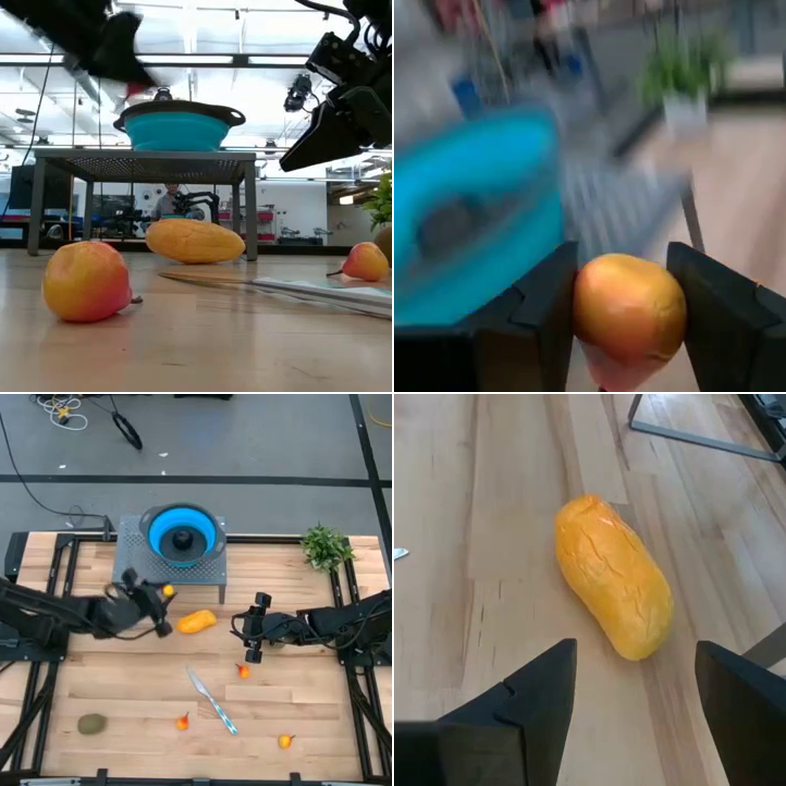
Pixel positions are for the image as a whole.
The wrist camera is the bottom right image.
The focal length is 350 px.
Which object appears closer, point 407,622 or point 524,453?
point 407,622

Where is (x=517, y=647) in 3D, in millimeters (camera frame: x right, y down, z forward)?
(-45, 36, 222)

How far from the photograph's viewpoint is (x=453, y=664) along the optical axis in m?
0.206

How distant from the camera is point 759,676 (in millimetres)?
77

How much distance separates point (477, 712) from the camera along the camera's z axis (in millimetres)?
63

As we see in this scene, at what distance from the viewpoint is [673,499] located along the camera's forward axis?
1.157 ft

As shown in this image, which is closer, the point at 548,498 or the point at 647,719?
the point at 647,719

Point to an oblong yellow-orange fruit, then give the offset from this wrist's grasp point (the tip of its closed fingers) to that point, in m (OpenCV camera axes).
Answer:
(613, 592), offset (-0.002, -0.018, 0.106)

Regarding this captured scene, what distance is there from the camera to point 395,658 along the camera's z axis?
0.199 metres

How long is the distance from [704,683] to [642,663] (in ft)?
0.482

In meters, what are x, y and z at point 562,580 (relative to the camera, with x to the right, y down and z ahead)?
(-0.020, -0.007, 0.259)

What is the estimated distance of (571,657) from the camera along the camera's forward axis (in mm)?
93

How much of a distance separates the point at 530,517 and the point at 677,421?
276 mm

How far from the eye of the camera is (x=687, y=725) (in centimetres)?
22.4

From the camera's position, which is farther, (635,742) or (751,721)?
(635,742)

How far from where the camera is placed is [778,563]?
0.345 meters

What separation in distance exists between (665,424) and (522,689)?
438mm

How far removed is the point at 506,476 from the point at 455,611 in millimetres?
135
